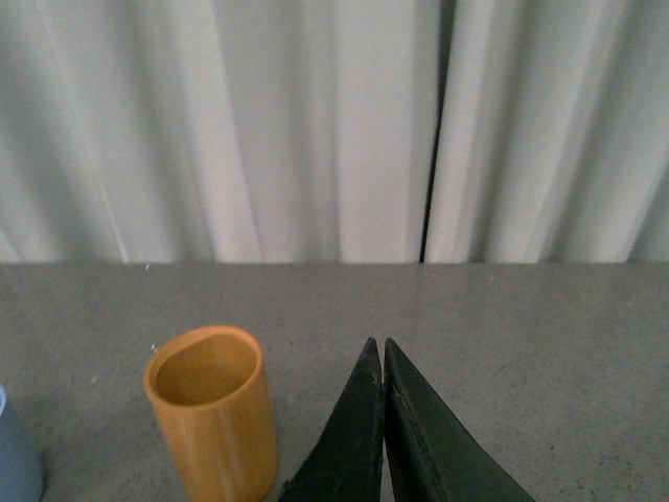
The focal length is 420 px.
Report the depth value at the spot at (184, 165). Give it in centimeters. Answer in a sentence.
I'd say 59.7 cm.
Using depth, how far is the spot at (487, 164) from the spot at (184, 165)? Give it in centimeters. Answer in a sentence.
My estimate is 43.2 cm.
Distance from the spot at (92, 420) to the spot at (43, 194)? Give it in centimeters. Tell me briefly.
Roughly 37.7 cm in a straight line.
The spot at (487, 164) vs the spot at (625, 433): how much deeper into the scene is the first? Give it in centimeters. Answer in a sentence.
It's 19.9 cm farther away.
